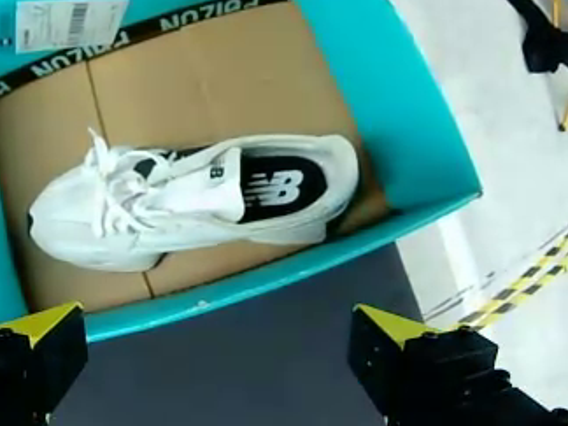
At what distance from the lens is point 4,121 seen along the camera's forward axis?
32.5 centimetres

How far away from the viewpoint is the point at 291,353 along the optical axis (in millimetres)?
352

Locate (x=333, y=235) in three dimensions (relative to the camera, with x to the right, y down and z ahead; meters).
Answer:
(0.049, 0.022, 0.361)

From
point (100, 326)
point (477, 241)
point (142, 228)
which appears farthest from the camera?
point (477, 241)

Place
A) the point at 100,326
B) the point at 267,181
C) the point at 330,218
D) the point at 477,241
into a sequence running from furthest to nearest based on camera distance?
1. the point at 477,241
2. the point at 267,181
3. the point at 330,218
4. the point at 100,326

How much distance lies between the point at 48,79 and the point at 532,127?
5.688ft

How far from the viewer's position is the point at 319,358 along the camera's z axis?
35.5cm

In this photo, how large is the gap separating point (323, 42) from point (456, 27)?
1372 mm

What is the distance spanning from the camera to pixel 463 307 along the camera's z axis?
3.975 feet

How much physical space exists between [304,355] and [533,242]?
139.1 centimetres

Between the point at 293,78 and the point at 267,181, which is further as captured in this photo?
the point at 293,78

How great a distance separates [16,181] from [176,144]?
184mm

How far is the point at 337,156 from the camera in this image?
0.27m

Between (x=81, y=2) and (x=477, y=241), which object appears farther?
(x=477, y=241)

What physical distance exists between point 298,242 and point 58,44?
0.31 metres

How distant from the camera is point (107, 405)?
31.9cm

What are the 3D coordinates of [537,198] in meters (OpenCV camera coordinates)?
(1.092, -0.030, 1.318)

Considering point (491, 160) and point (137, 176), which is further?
point (491, 160)

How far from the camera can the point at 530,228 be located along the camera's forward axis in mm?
1296

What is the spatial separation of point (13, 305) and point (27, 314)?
24mm

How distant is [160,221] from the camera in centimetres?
25.4

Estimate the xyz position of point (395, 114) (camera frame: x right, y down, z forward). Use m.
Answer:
(0.098, -0.081, 0.302)

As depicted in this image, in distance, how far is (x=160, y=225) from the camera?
0.26 meters
